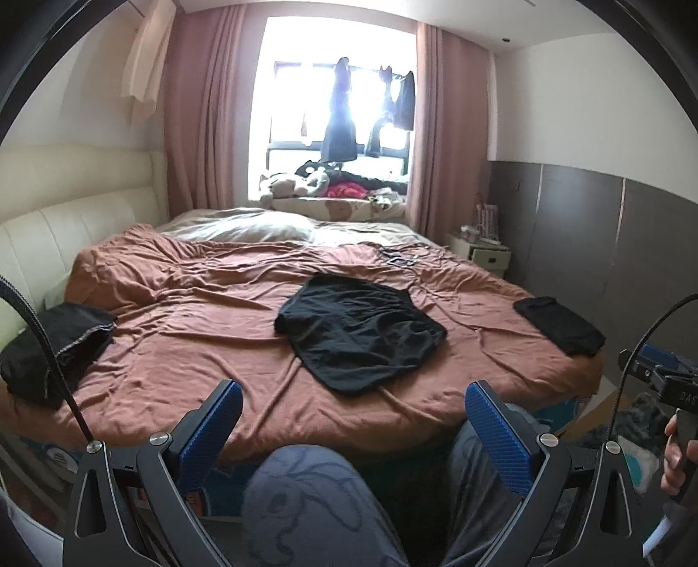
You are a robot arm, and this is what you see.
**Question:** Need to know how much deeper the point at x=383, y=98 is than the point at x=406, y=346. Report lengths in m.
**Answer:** 1.31

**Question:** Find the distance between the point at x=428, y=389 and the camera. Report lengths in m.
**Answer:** 0.44

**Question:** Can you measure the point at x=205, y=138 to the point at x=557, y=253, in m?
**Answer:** 2.46

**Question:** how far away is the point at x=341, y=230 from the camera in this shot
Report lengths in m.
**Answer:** 1.62

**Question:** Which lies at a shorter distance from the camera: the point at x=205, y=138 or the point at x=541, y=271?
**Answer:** point at x=205, y=138

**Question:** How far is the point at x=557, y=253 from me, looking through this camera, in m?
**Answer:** 1.37

